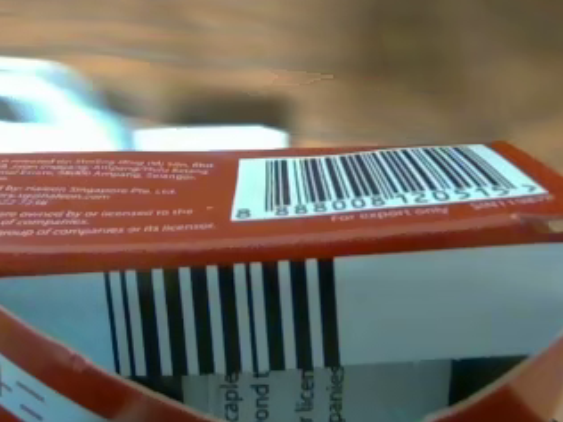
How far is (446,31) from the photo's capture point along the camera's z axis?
9.22 inches

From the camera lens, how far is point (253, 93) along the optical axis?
9.49 inches

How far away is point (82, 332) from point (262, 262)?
0.020 meters

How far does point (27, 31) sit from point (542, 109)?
0.219 metres

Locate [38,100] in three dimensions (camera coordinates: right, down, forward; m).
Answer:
(-0.106, -0.048, 0.246)

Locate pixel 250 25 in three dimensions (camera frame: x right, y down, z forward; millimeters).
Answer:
(-13, -78, 238)

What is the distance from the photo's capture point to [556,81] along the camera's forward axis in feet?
0.769

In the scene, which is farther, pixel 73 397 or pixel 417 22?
pixel 417 22

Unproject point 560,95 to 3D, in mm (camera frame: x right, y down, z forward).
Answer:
(112, -47, 235)

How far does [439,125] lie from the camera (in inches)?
9.38

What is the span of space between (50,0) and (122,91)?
0.050m

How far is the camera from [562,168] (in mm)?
238

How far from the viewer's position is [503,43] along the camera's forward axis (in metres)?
0.234

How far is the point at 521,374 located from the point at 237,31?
0.671ft

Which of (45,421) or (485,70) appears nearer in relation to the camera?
(45,421)

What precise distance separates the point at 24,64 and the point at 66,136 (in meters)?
0.036

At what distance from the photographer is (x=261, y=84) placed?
24.0cm

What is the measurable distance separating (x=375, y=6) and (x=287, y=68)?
4.4cm

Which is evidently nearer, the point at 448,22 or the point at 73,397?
the point at 73,397

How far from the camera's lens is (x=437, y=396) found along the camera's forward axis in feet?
0.214

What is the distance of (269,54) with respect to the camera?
0.783ft
